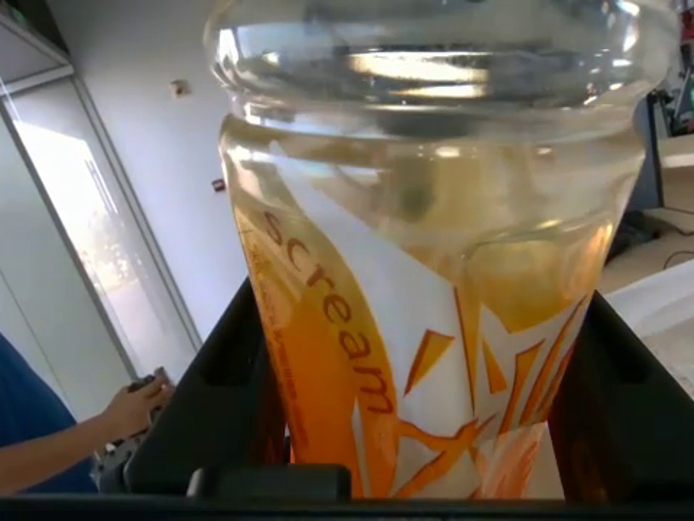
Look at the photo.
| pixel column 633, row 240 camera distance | 90.2 centimetres |
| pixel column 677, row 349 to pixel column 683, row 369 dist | 2.8 centimetres |
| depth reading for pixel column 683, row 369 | 48.1 centimetres |
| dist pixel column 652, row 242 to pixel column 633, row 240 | 3.3 centimetres |
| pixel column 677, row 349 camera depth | 50.0 centimetres |
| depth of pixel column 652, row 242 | 88.5 centimetres |
